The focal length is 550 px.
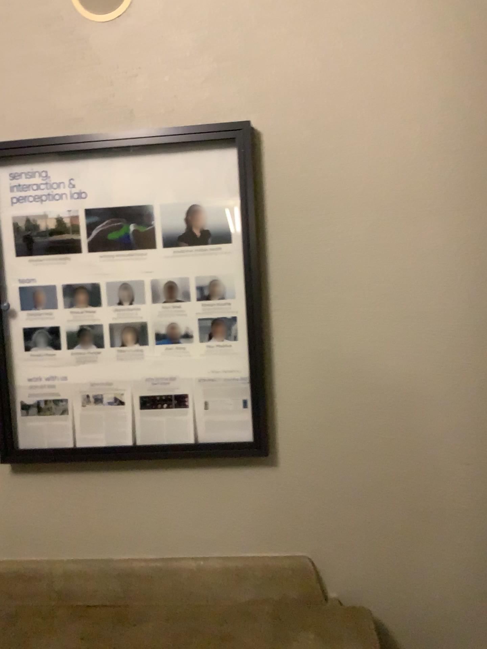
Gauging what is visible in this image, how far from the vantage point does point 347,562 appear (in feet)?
6.20

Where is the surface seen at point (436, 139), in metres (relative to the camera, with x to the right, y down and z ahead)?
(0.63, -0.58, 1.76)

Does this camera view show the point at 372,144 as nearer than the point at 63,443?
Yes

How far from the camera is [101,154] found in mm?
1881

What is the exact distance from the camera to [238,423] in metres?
1.91

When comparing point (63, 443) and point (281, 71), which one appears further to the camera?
point (63, 443)

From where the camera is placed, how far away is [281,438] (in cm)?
189

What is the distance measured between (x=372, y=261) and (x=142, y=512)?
1199 millimetres

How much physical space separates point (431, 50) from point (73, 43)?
1.19 m

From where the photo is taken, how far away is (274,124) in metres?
1.81

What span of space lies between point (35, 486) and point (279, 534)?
2.95ft

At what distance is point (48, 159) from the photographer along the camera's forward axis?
1.90m

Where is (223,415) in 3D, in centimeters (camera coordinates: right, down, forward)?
(-7, 34, 190)

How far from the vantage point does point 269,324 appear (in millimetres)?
1850

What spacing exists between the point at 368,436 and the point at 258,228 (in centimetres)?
79

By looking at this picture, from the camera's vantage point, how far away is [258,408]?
6.10 ft

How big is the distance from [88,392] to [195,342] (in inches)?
16.8

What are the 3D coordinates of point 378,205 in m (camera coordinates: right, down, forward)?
(0.45, -0.37, 1.80)

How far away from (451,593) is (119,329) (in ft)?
4.76

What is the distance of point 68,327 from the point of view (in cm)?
194
